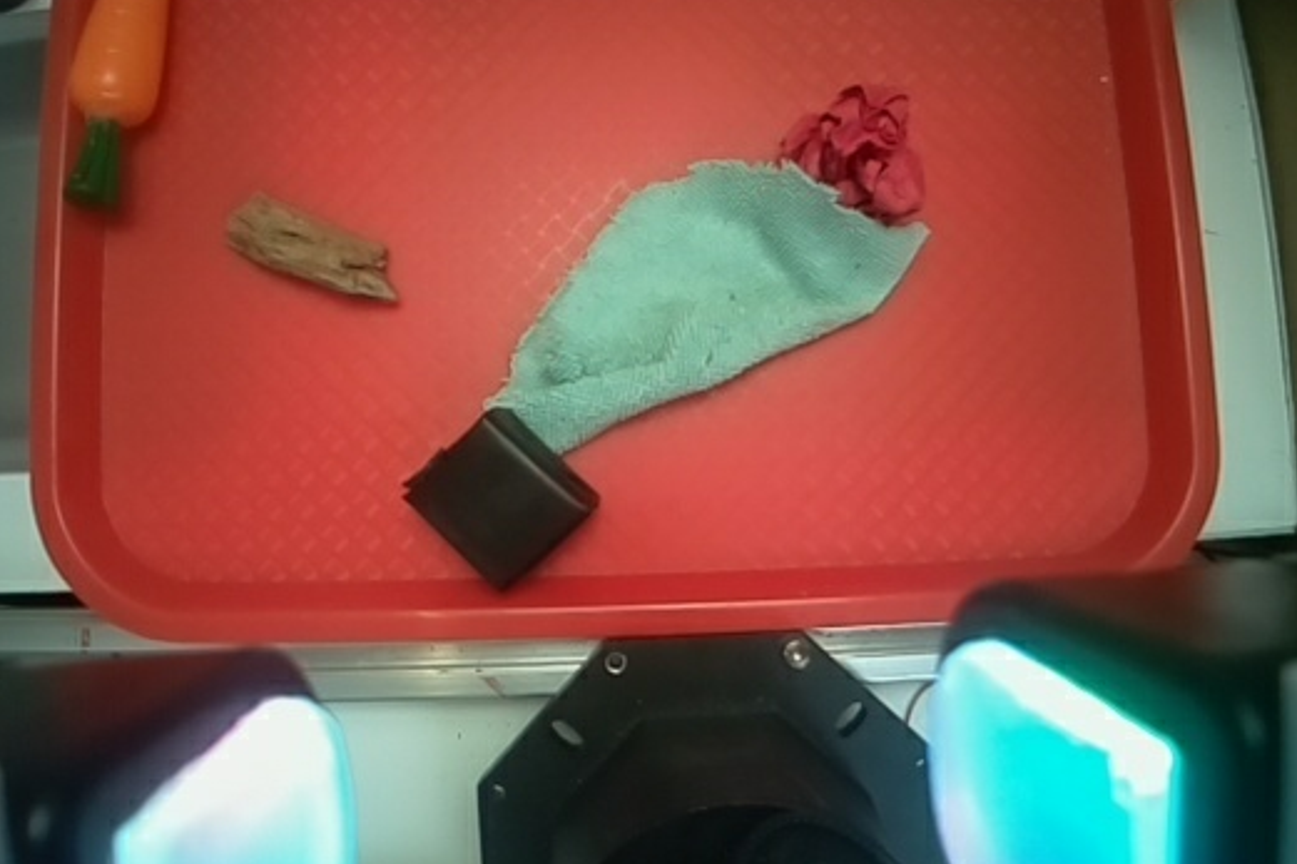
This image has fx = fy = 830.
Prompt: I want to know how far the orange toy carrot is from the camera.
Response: 27.4 cm.

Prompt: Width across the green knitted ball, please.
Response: Not in frame.

